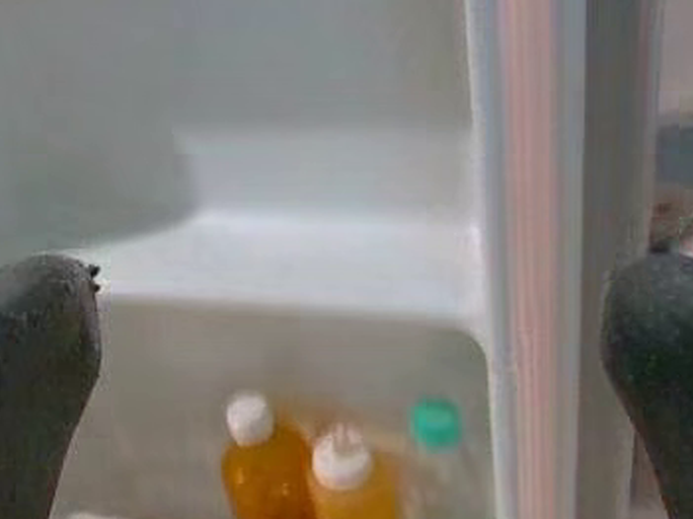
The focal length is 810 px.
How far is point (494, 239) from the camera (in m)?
0.330
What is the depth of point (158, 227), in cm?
48.6
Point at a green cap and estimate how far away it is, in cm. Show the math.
Position in the image: (433, 417)
Edge pixels: (411, 424), (461, 424)
Size in pixels = 461 - 411 = 50 px
Physical size ≈ 3.0 cm
Depth = focal length * physical size / size in pixels = 810 * 3.0 / 50 = 48.6 cm
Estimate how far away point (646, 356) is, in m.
0.090
